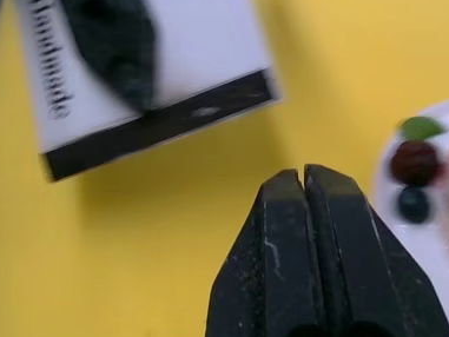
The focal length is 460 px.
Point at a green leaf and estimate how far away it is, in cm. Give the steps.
Pixel: (420, 129)
Endpoints: (401, 128), (444, 128)
Span in the image = 444 - 401 = 43 px
Physical span ≈ 1.8 cm
Depth = focal length × physical span / span in the image = 460 × 1.8 / 43 = 19.3 cm
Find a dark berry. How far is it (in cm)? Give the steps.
Pixel: (414, 164)
Endpoints: (389, 163), (438, 163)
Span in the image = 438 - 389 = 49 px
Physical span ≈ 1.9 cm
Depth = focal length × physical span / span in the image = 460 × 1.9 / 49 = 17.8 cm
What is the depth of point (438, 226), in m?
0.168
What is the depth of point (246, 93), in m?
0.151
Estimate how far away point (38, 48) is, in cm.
16.5
